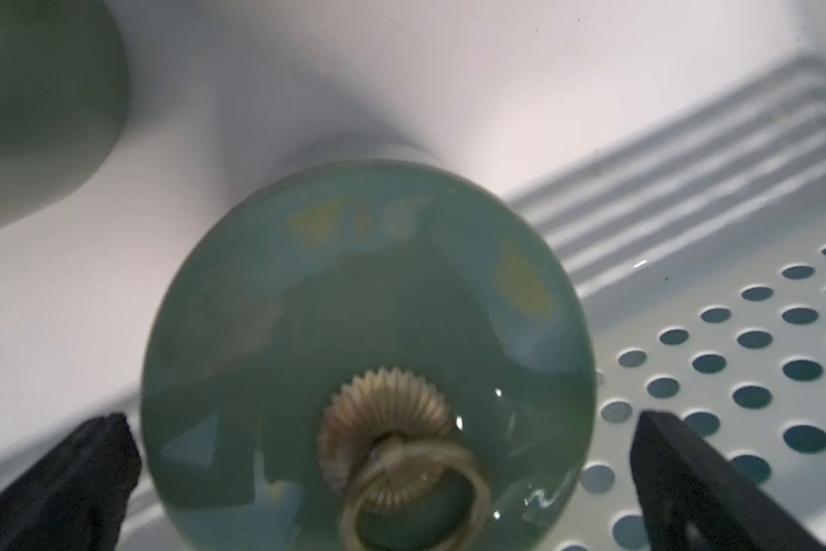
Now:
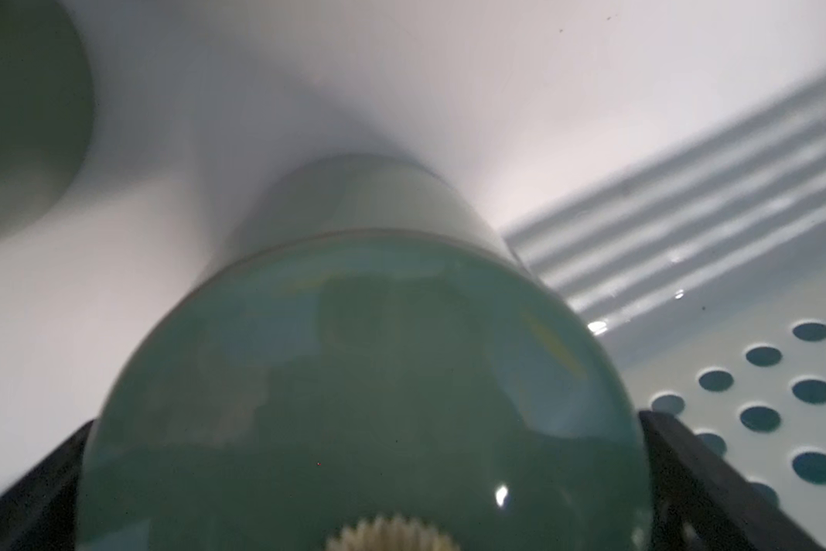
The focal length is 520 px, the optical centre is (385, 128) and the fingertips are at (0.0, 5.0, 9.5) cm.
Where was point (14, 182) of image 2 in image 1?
[68, 148]
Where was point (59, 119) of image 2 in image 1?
[103, 98]
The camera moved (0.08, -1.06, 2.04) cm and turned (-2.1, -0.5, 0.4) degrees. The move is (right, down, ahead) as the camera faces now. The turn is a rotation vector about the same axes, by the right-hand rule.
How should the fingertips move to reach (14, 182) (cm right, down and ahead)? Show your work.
Match in image 1: (68, 148)
Lens distortion: small
With the camera's turn undone = (68, 148) rotated by (2.1, 0.5, -0.4) degrees = (75, 131)
Parallax in x = 75 - 14 = 61 px
Pixels from centre = 75 - 385 = -310 px
Depth = (focal length · move right - pixels from centre · move ahead) / parallax = (520 · 0.08 - (-310) · 2.04) / 61 = (41.6 - (-632.4)) / 61 = 674 / 61 = 11.0 cm
Right of the camera ≈ -7.9 cm
Down from the camera ≈ 1.0 cm
From the fingertips = (right, down, depth) - fingertips = (-7.9, 1.0, 11.0) - (0.0, 5.0, 9.5) = (-7.9, -4.0, 1.5) cm
Between the fingers? no
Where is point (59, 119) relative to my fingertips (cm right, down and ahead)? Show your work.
Match in image 1: (103, 98)
Lens distortion: small
With the camera's turn undone = (103, 98) rotated by (2.1, 0.5, -0.4) degrees = (108, 81)
Parallax in x = 108 - 59 = 49 px
Pixels from centre = 108 - 385 = -277 px
Depth = (focal length · move right - pixels from centre · move ahead) / parallax = (520 · 0.08 - (-277) · 2.04) / 49 = (41.6 - (-565.08)) / 49 = 606.68 / 49 = 12.4 cm
Right of the camera = (x - centre x) · depth / focal length = (59 - 385) · 12.4 / 520 = -7.8 cm
Down from the camera = (y - centre y) · depth / focal length = (119 - 128) · 12.4 / 520 = -0.2 cm
From the fingertips = (right, down, depth) - fingertips = (-7.8, -0.2, 12.4) - (0.0, 5.0, 9.5) = (-7.8, -5.2, 2.9) cm
Between the fingers? no
